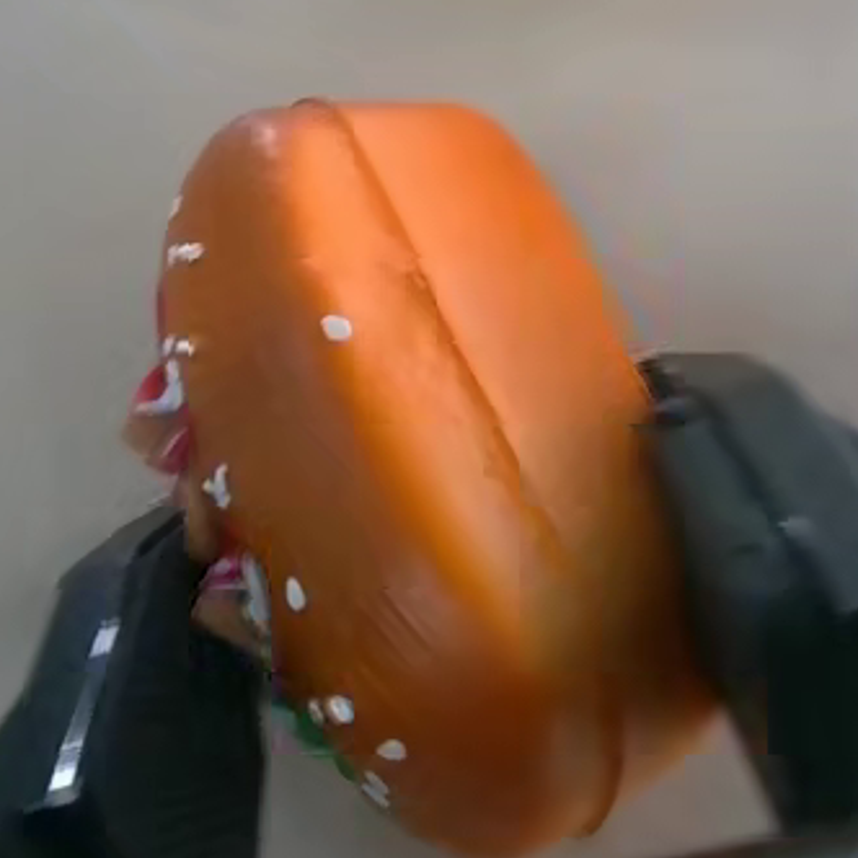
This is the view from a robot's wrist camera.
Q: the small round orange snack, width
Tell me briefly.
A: About 1.5 inches across.
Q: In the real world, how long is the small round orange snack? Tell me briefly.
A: close to 2.5 inches
